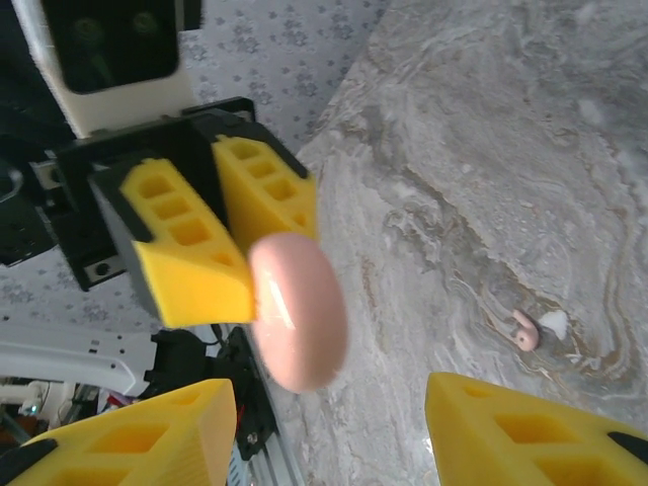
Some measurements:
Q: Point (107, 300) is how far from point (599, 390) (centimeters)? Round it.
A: 79 cm
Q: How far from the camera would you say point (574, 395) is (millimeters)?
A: 264 mm
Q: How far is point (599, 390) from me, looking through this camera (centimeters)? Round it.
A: 25 cm
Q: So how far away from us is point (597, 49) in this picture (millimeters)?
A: 342 mm
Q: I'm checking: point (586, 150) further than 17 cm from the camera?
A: Yes
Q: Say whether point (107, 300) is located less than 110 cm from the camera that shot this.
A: Yes
